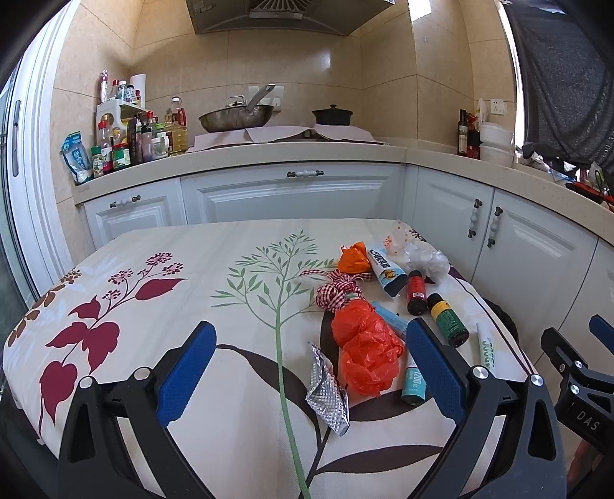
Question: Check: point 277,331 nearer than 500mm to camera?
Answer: Yes.

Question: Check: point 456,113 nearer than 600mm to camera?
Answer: No.

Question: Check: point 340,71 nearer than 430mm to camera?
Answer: No.

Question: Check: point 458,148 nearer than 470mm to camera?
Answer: No.

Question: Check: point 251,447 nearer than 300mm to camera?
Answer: Yes.

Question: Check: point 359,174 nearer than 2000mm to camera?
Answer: Yes.

